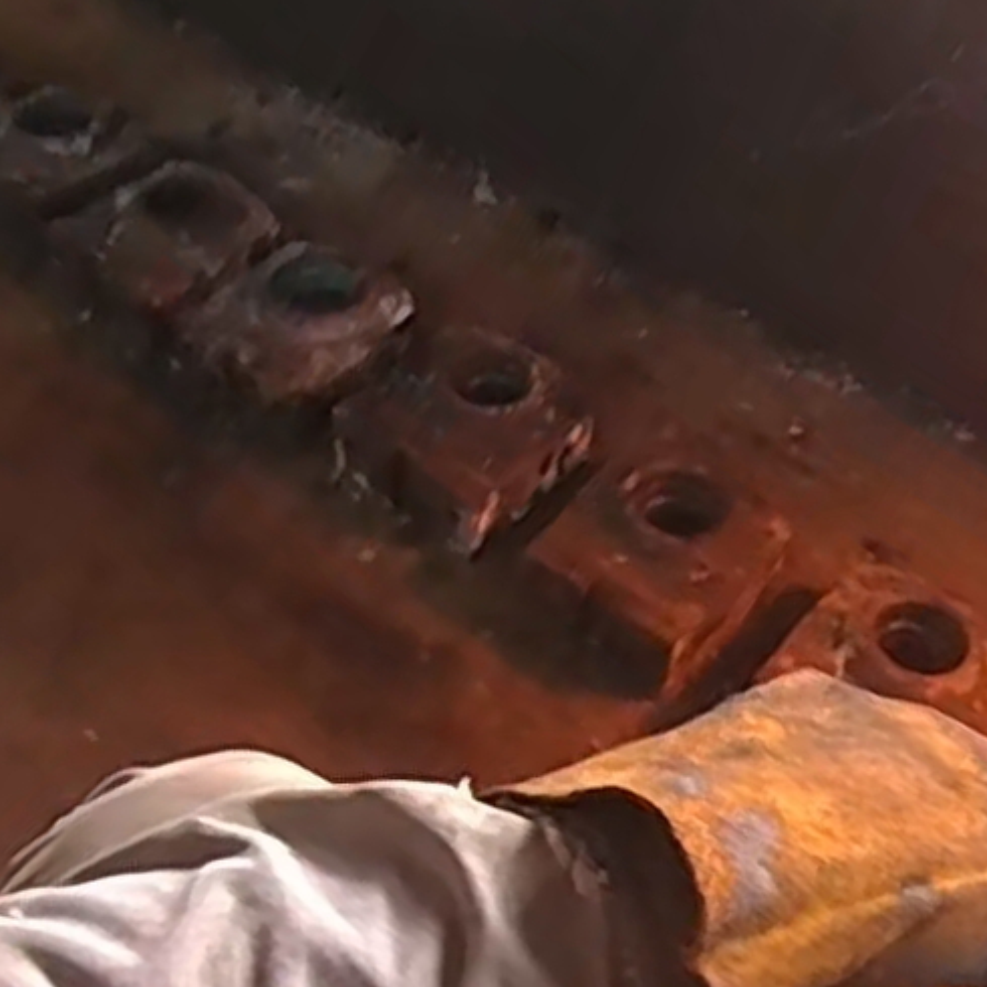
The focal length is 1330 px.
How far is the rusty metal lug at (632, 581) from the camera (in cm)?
100.9
